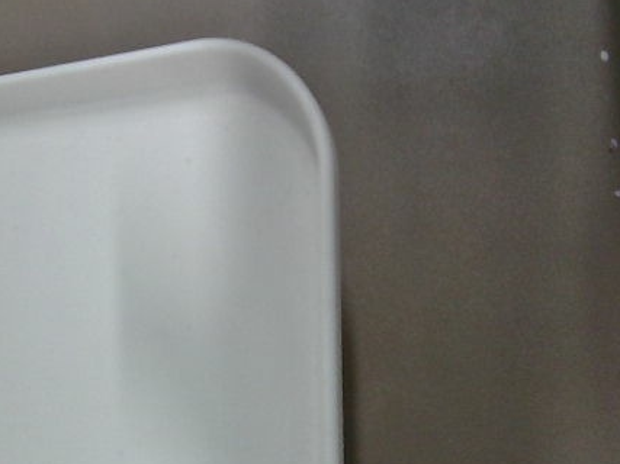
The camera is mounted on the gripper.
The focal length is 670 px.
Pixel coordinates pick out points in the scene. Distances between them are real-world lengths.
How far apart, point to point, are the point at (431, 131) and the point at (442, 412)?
Roughly 4 inches in a straight line.

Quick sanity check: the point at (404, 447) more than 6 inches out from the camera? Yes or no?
yes

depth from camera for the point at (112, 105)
9 inches or so.

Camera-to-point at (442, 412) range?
Roughly 9 inches.

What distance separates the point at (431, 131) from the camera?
Its depth is about 9 inches.

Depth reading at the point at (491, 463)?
Looks like 9 inches.

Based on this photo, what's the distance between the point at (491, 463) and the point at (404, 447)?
My estimate is 1 inch.

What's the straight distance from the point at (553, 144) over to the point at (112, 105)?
Best guess: 6 inches.

